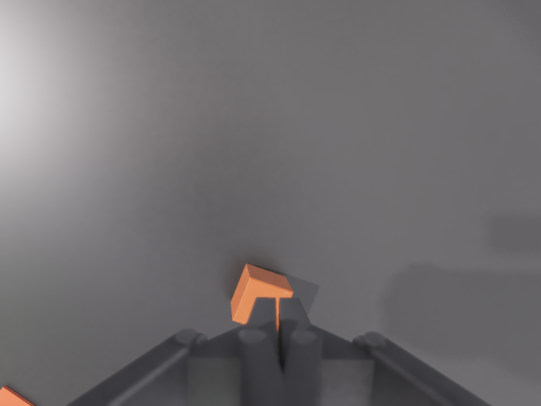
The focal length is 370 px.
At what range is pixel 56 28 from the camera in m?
0.197

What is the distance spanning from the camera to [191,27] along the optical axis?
0.207 m

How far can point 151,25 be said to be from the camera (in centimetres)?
20.4

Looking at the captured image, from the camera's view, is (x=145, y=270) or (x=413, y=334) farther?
(x=413, y=334)

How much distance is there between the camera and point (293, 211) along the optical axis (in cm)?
23.1

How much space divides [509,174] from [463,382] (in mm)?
151

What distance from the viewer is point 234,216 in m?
0.226

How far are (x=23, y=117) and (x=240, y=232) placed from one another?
13.6cm

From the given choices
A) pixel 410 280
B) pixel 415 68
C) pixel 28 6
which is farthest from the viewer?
pixel 410 280

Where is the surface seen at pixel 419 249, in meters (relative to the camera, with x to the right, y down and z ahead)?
(0.100, 0.031, 0.247)

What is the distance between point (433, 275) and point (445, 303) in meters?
0.023

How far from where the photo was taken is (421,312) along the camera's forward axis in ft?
0.835

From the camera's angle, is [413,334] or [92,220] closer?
[92,220]

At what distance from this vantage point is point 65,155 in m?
0.207

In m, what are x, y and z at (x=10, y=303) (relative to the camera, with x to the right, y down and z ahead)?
(-0.150, 0.058, 0.214)

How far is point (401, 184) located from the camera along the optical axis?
23.9 centimetres

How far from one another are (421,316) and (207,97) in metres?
0.202

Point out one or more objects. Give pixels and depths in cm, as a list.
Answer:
- cube (257, 286): 20.6 cm
